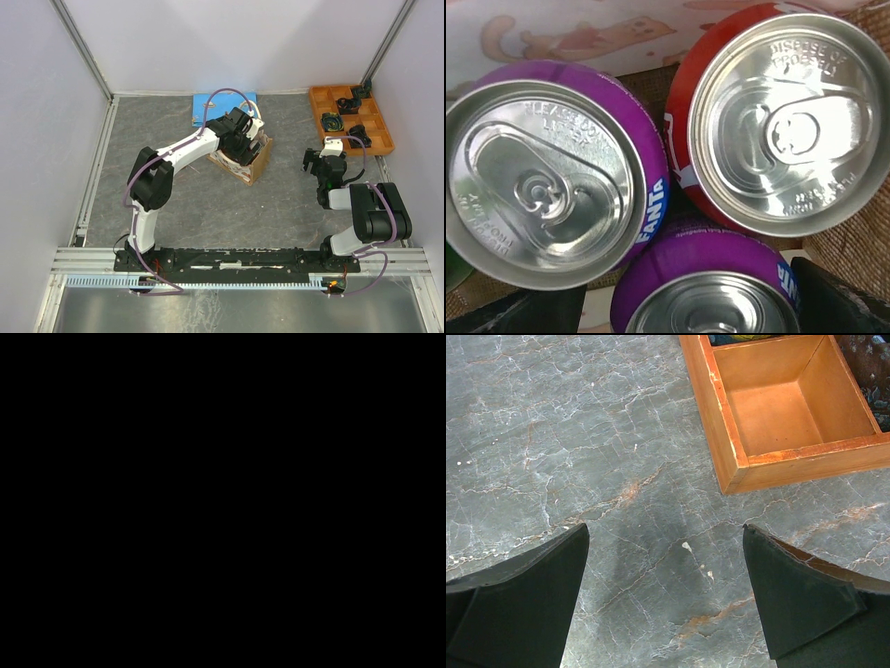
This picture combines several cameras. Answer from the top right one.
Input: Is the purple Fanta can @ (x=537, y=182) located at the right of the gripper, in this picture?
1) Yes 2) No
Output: 2
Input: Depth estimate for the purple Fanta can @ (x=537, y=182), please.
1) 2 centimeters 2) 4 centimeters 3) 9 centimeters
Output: 3
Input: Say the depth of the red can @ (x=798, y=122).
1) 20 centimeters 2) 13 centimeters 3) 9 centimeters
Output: 3
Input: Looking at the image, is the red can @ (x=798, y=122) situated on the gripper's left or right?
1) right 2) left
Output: 1
